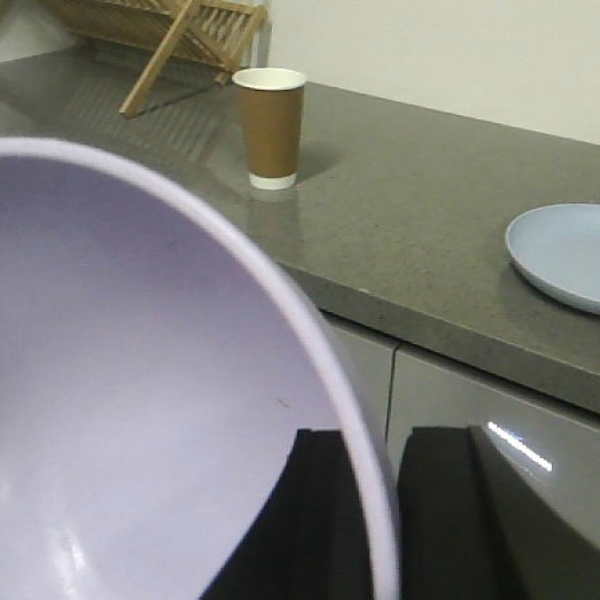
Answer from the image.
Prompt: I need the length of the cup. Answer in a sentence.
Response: My estimate is 6.0 inches.

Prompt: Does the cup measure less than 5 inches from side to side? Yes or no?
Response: yes

